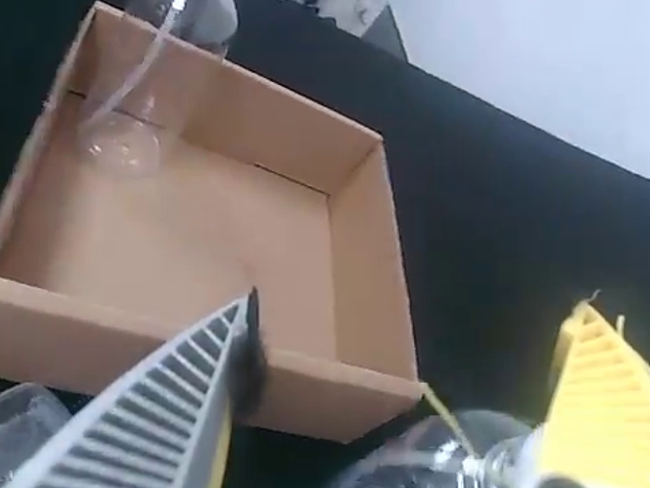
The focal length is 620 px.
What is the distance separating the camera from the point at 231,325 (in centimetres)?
12.1

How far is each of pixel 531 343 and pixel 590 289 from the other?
10.8 cm

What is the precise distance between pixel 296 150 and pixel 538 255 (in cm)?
21.2

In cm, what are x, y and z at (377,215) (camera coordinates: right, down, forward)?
(2.7, -1.4, 31.3)

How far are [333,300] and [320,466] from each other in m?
0.086

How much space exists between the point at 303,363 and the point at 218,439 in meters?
0.117

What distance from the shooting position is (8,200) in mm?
205

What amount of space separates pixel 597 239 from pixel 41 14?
442 millimetres

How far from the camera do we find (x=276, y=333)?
0.955 ft

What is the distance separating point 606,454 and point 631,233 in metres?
0.537

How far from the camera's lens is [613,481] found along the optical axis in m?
0.083

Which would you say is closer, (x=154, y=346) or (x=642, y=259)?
(x=154, y=346)

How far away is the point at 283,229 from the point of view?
0.334 m

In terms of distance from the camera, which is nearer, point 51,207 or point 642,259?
point 51,207

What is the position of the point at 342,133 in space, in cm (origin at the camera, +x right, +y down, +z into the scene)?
(0.9, -5.9, 33.1)

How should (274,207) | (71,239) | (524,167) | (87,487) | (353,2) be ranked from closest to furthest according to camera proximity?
(87,487) → (71,239) → (274,207) → (524,167) → (353,2)

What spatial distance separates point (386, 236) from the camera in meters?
0.301

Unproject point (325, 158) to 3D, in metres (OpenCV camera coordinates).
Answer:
(0.000, -0.048, 0.345)

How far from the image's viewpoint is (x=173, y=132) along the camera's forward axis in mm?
283

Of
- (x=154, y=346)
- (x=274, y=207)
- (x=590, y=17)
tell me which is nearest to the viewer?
(x=154, y=346)

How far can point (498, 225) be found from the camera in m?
0.447

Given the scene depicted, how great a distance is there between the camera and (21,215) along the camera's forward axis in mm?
257

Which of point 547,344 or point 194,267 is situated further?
point 547,344
